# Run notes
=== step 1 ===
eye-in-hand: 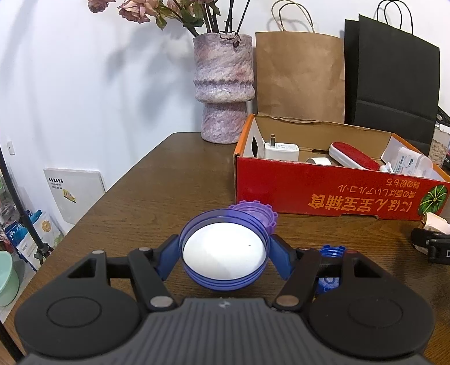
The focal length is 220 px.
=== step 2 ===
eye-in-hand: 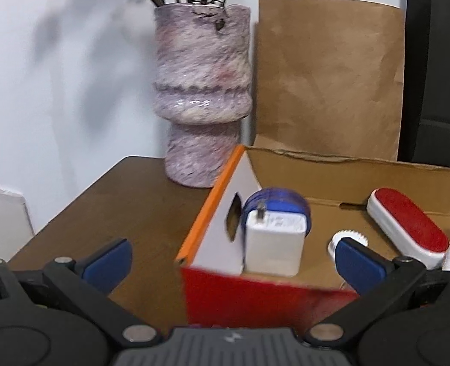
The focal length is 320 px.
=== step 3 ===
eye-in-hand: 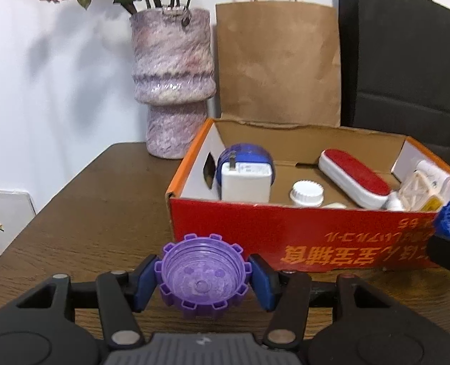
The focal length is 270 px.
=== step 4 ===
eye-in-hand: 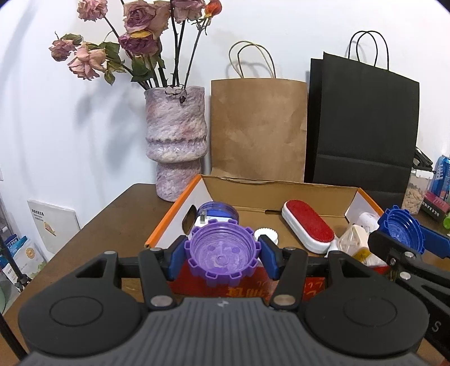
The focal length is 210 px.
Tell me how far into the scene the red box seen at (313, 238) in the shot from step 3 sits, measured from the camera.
0.189 metres

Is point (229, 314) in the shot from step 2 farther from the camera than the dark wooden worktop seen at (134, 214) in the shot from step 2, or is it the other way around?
The dark wooden worktop seen at (134, 214) in the shot from step 2

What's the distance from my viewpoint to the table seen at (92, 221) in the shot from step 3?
0.275 metres

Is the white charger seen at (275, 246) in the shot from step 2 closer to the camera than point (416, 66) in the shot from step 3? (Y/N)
Y

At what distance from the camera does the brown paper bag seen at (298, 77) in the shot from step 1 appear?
0.406 metres

